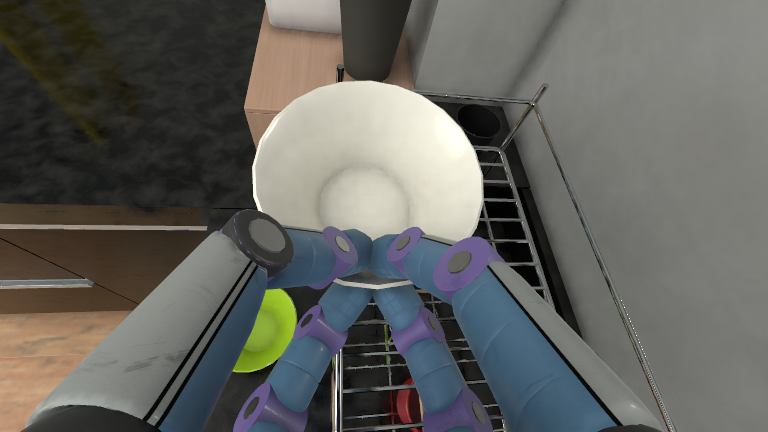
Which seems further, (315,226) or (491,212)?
(491,212)

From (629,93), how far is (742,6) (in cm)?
12.4

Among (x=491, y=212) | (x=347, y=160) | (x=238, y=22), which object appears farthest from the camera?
(x=238, y=22)

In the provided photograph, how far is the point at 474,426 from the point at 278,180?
15.2 cm

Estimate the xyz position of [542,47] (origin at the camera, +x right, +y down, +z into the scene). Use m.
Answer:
(0.301, -0.320, 0.599)

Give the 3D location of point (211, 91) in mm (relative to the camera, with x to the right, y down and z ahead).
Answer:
(-414, -299, 758)

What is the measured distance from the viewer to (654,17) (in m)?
0.390

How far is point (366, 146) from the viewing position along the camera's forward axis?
0.226 meters

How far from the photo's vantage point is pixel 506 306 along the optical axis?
0.074 m

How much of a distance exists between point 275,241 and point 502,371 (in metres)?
0.070

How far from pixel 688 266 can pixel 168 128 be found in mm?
907

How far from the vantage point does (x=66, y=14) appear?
2.668 ft

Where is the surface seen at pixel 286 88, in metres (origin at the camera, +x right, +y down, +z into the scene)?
(-0.188, -0.246, 0.608)

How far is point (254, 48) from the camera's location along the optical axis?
0.857 metres

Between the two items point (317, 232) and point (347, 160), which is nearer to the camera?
point (317, 232)

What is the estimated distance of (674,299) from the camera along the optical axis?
362 mm

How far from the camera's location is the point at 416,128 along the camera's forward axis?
0.691ft

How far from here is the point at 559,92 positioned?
552 mm

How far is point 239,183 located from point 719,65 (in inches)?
28.42

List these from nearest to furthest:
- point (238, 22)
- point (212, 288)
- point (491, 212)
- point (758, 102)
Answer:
point (212, 288)
point (758, 102)
point (491, 212)
point (238, 22)

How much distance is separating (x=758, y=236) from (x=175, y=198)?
81.5 centimetres

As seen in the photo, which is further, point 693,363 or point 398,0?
point 398,0

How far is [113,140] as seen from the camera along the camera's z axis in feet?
2.138
